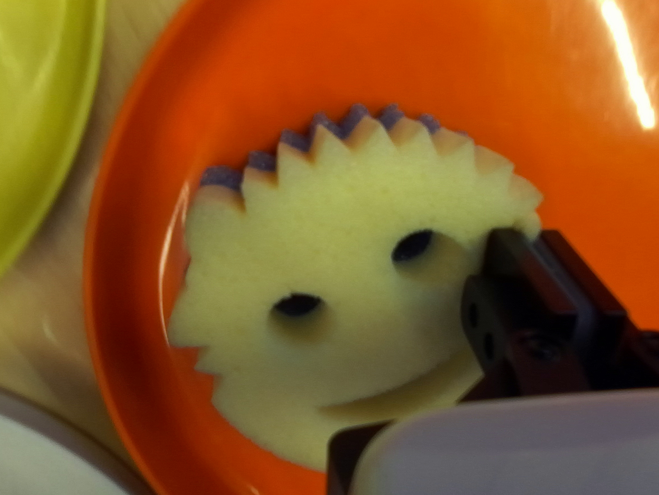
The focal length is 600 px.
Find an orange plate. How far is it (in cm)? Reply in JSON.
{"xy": [486, 42], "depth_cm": 16.8}
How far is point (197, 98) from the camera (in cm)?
17.2
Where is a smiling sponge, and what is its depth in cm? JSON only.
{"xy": [337, 234], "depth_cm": 14.9}
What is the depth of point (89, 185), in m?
0.187
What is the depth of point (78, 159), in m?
0.183
